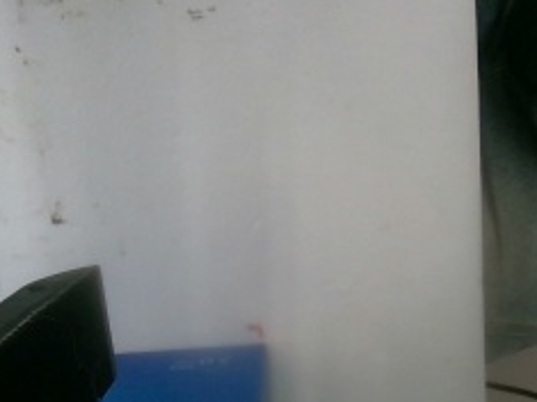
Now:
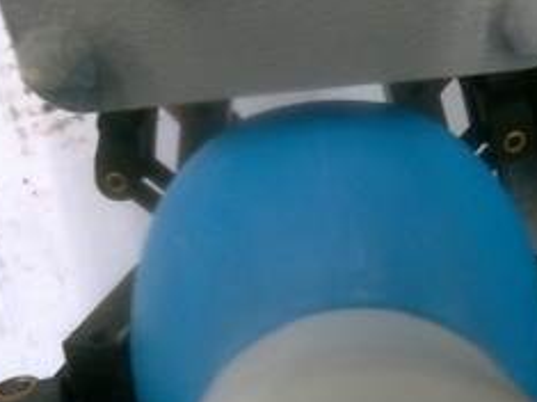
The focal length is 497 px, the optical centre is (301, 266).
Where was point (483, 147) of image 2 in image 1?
moved
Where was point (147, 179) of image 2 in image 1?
moved
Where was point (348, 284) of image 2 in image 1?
out of view
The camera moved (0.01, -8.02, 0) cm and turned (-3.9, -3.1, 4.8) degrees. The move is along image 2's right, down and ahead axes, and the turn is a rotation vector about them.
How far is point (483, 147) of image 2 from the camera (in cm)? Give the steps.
Match in image 1: it moved, so can't triangulate
Estimated depth ≈ 12.0 cm
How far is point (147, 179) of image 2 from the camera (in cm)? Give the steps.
Match in image 1: it moved, so can't triangulate
Estimated depth ≈ 12.1 cm
